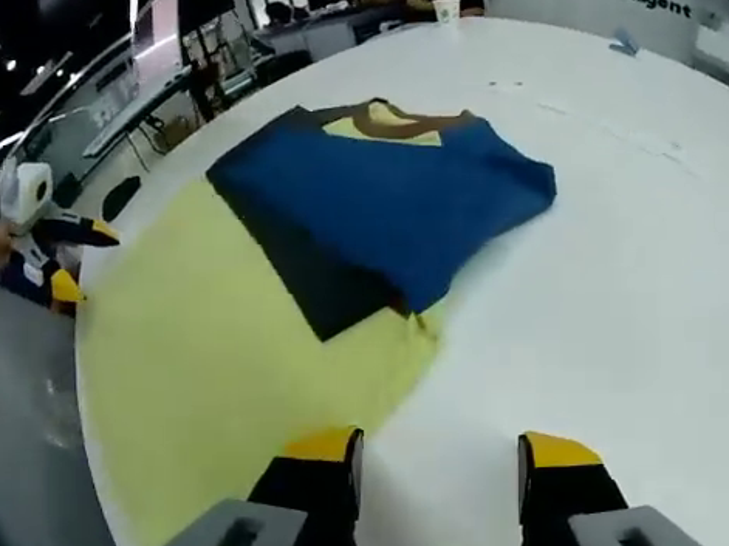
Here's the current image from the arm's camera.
camera distance: the point at (203, 110) less than the point at (646, 44)?
a) No b) Yes
b
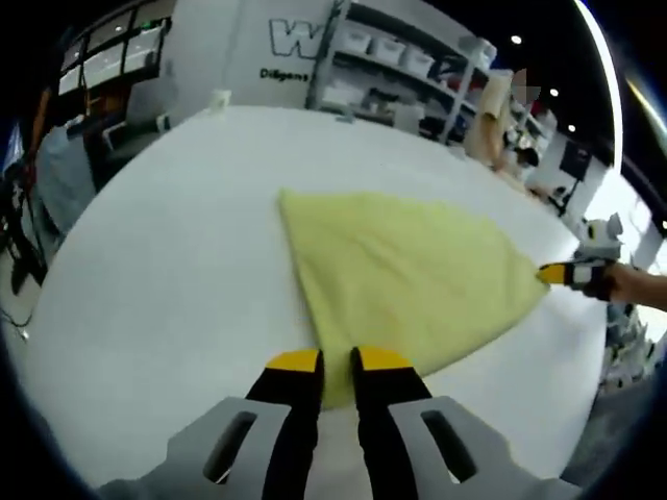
camera distance: the point at (361, 199) less than the point at (237, 271)?
a) Yes b) No
b
